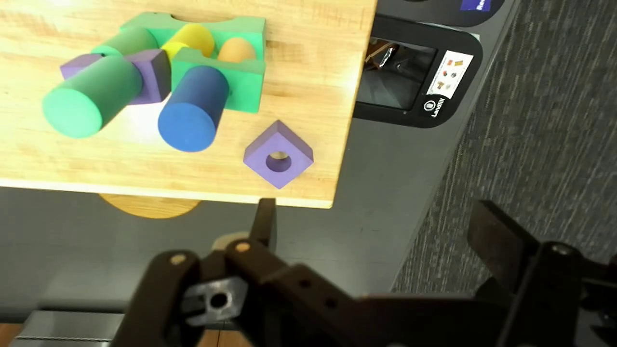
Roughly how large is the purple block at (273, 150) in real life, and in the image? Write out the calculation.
Real size ≈ 8.2 cm
Edge pixels: (258, 136), (298, 175)
Apparent size = √((298 - 258)² + (175 - 136)²) = 56 px
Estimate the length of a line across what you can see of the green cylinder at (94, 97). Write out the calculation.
Real size ≈ 3.8 cm
Edge pixels: (77, 74), (110, 119)
Apparent size = √((110 - 77)² + (119 - 74)²) = 56 px
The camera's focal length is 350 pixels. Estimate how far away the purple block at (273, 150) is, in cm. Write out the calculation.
Distance = focal length · real size / apparent size = 350 · 8.2 / 56 = 51.2 cm
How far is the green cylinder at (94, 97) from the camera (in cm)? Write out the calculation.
Distance = focal length · real size / apparent size = 350 · 3.8 / 56 = 23.8 cm
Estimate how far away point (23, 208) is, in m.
1.751
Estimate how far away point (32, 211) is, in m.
1.766
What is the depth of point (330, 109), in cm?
51.5
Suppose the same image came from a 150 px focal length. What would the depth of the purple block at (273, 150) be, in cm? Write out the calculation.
Distance = focal length · real size / apparent size = 150 · 8.2 / 56 = 22.0 cm
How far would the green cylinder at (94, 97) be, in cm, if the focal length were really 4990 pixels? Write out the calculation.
Distance = focal length · real size / apparent size = 4990 · 3.8 / 56 = 338.6 cm
